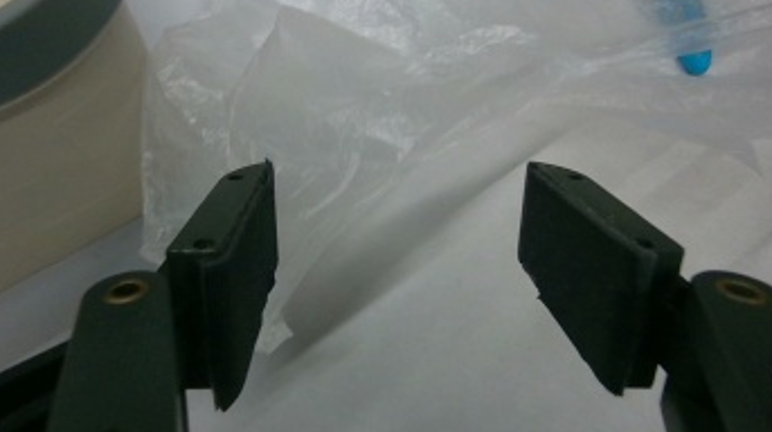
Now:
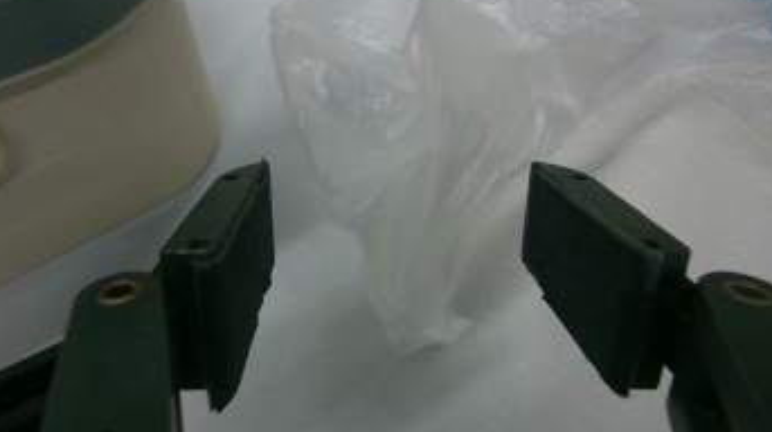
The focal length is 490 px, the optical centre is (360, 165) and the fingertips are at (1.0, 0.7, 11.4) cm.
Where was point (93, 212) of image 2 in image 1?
[59, 234]
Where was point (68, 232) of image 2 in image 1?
[36, 254]
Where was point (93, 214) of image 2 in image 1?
[60, 236]
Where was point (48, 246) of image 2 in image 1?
[17, 267]
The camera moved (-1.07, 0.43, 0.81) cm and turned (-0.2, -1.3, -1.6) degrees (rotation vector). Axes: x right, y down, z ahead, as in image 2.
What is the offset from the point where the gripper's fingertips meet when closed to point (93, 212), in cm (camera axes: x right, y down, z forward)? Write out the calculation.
In image 1: (59, 234)
Lens distortion: small
Corrected for the turn = (59, 234) rotated by (0.2, 1.3, 1.6) degrees = (72, 223)
Disparity in x = 72 − 93 = -21 px
Pixels from centre = 72 − 360 = -288 px
Depth = (focal length × move right − pixels from centre × move ahead) / disparity = (490 × (-1.07) − (-288) × 0.81) / (-21) = (-524.3 − (-233.28)) / (-21) = -291.02 / (-21) = 13.9 cm
Right of the camera = (x − centre x) × depth / focal length = (93 − 360) × 13.9 / 490 = -7.6 cm
Down from the camera = (y − centre y) × depth / focal length = (212 − 165) × 13.9 / 490 = 1.3 cm
From the fingertips = (right, down, depth) − fingertips = (-7.6, 1.3, 13.9) − (1.0, 0.7, 11.4) = (-8.6, 0.6, 2.5) cm
If I closed now, would that point be between the fingertips? no
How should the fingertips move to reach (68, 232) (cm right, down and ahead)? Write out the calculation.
In image 1: (36, 254)
Lens distortion: small, but there's too little parallax to triangulate reliably
Depth ≈ 13.9 cm
Right of the camera = (x − centre x) × depth / focal length = (68 − 360) × 13.9 / 490 = -8.3 cm
Down from the camera = (y − centre y) × depth / focal length = (232 − 165) × 13.9 / 490 = 1.9 cm
From the fingertips = (right, down, depth) − fingertips = (-8.3, 1.9, 13.9) − (1.0, 0.7, 11.4) = (-9.3, 1.2, 2.5) cm
If I closed now, would that point be between the fingertips? no
